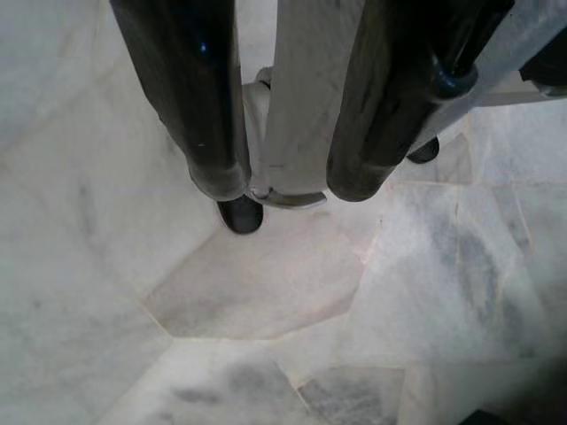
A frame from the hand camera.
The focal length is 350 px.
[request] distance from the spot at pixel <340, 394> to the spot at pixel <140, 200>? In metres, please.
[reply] 0.470 meters
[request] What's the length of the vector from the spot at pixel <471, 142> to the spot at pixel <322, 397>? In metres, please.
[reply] 0.534 meters
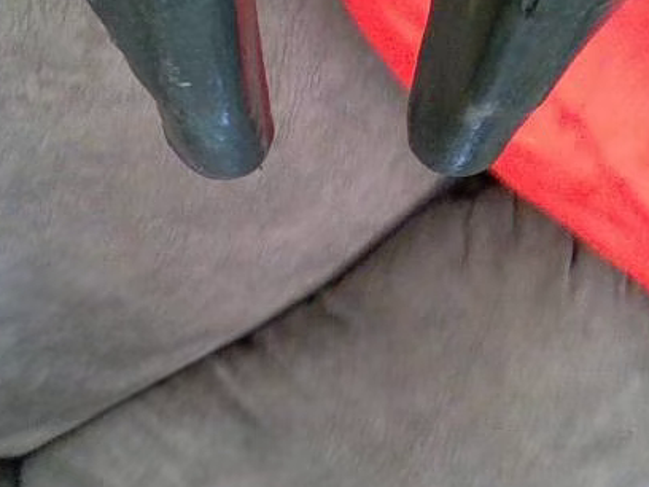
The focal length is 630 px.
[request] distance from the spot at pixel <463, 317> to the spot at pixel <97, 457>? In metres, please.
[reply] 0.333 meters
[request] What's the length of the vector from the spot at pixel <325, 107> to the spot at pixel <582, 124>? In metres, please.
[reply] 0.129 meters
